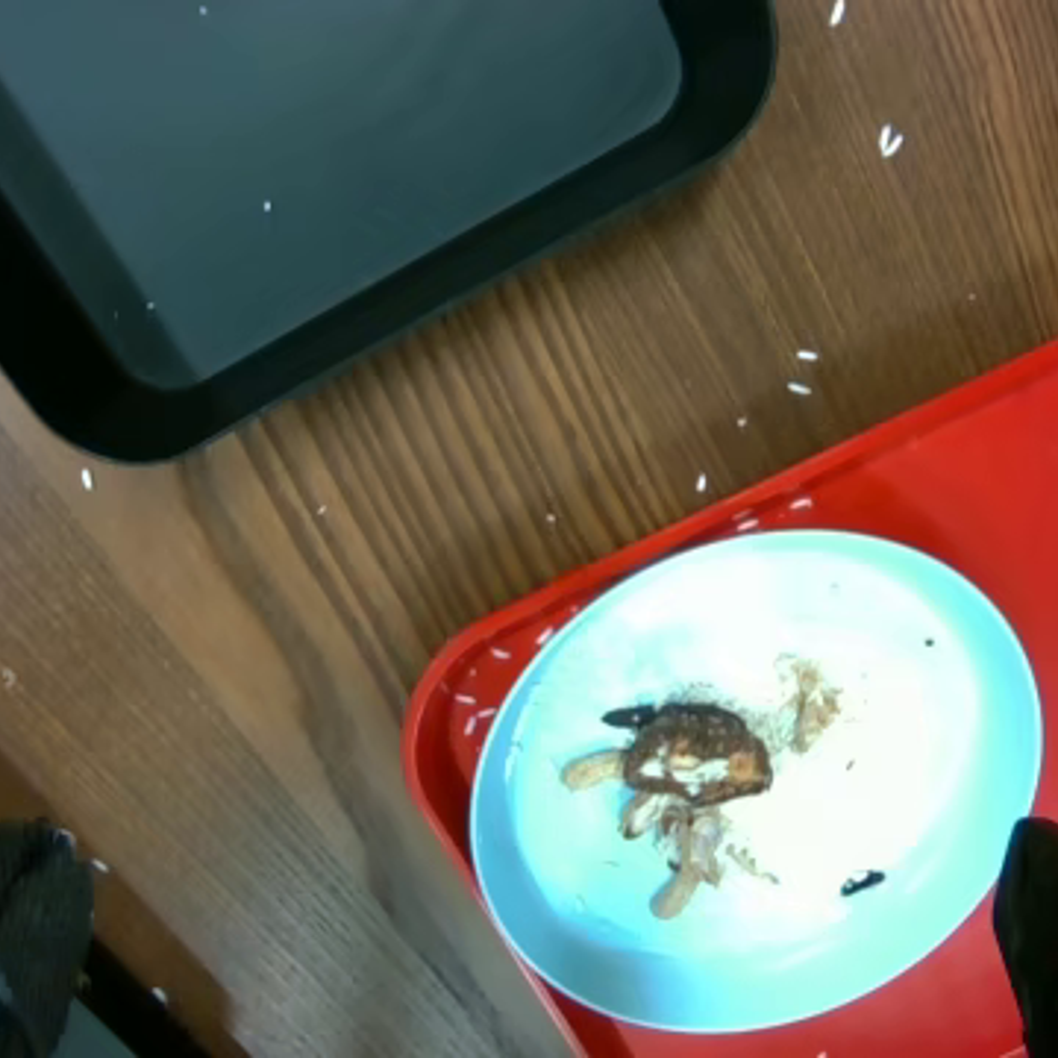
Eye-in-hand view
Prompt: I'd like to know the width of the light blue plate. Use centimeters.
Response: 18.3 cm

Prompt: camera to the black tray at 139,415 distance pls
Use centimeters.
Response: 24.3 cm

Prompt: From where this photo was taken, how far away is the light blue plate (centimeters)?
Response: 29.2 cm

